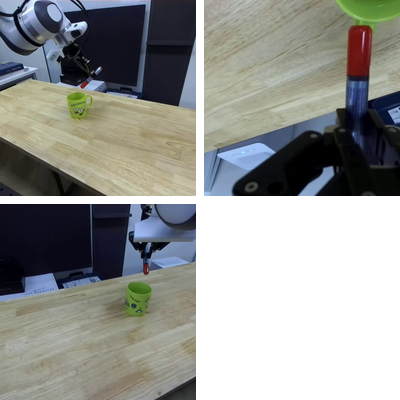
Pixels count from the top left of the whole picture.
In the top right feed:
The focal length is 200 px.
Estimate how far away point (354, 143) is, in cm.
10.6
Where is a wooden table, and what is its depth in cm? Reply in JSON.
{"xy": [254, 68], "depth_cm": 36.3}
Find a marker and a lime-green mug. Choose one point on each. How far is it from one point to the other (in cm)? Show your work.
Marker: at (358, 73), depth ≈ 15.0 cm
Lime-green mug: at (380, 13), depth ≈ 18.5 cm
Gap in the image plane ≈ 6.6 cm
Depth gap = 18.5 - 15.0 = 3.5 cm
Straight-line distance = sqrt(gap in the image plane^2 + depth gap^2) = sqrt(6.6^2 + 3.5^2) = 7.5 cm
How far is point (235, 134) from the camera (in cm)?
54.3
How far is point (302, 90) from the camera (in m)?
0.40
